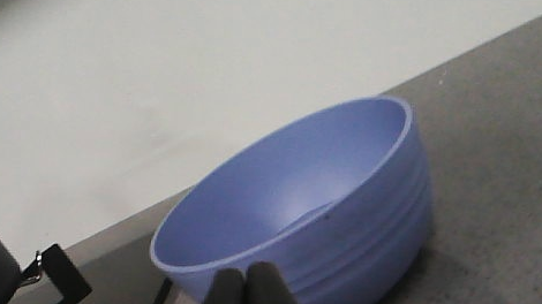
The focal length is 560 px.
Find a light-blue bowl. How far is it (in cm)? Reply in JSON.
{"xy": [332, 160], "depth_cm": 34.5}
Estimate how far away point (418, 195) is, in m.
0.242
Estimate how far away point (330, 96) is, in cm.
58.5
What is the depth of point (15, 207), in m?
0.666
